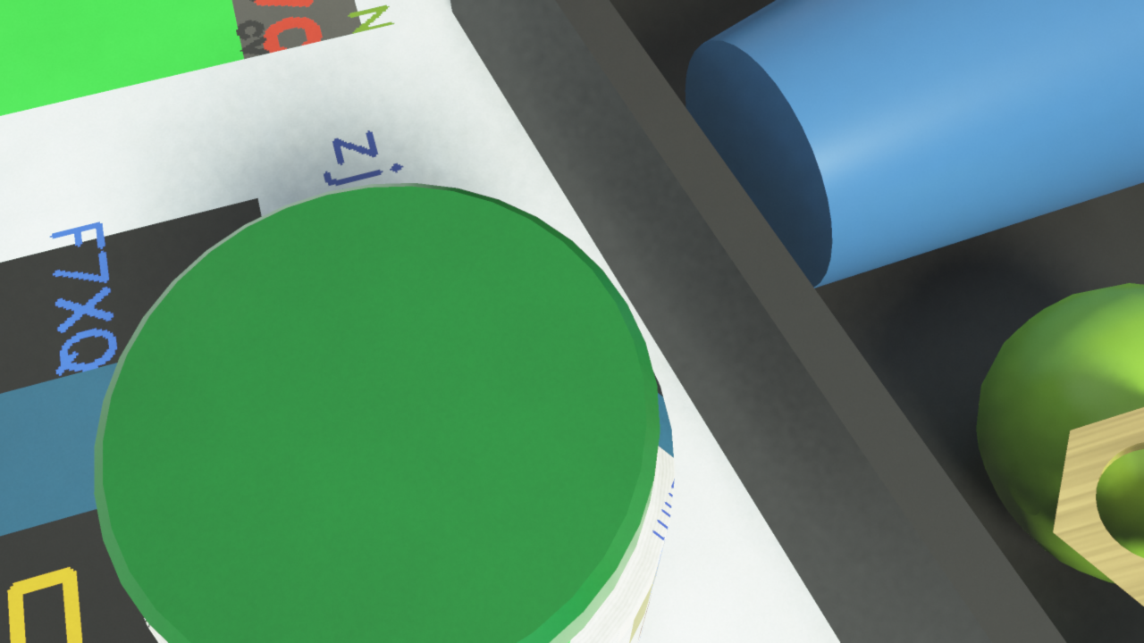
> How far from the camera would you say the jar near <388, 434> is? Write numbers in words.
One hundred forty-five millimetres.
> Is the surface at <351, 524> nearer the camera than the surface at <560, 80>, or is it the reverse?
The surface at <351, 524>.
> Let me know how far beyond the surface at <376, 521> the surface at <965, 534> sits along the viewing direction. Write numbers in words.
Thirty-nine millimetres.
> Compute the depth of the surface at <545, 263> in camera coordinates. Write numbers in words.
One hundred fifty-seven millimetres.
